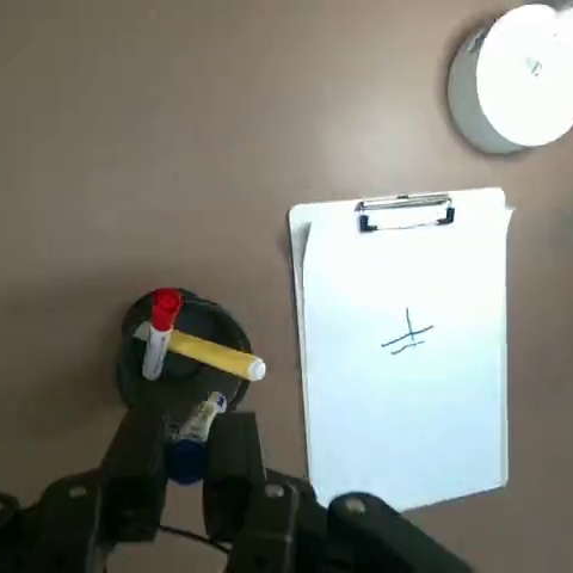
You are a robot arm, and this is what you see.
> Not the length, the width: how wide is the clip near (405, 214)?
3.0 cm
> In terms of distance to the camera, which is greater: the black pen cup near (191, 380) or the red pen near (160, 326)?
the black pen cup
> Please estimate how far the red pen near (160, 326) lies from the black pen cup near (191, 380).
12.7 cm
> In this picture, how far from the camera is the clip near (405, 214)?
42.0 cm
